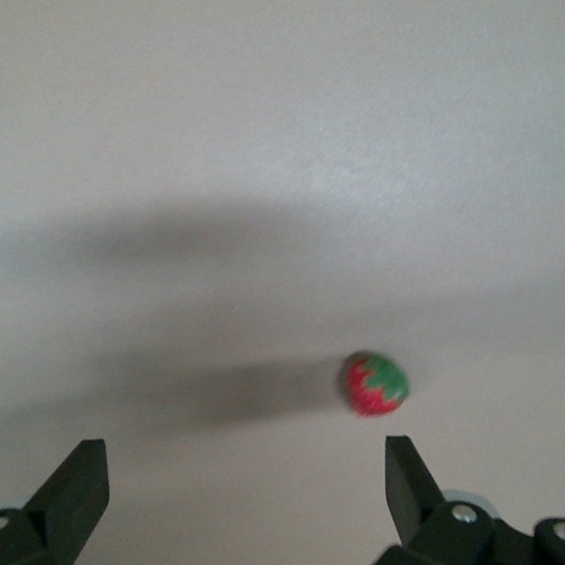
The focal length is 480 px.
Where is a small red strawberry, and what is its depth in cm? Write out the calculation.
Location: (377, 382)
Edges: (347, 384), (407, 384)
Apparent size = 407 − 347 = 60 px
True size ≈ 3.2 cm
Depth = focal length × true size / apparent size = 480 × 3.2 / 60 = 25.6 cm
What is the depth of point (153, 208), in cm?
24.7
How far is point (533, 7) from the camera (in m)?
0.237
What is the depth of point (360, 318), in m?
0.259
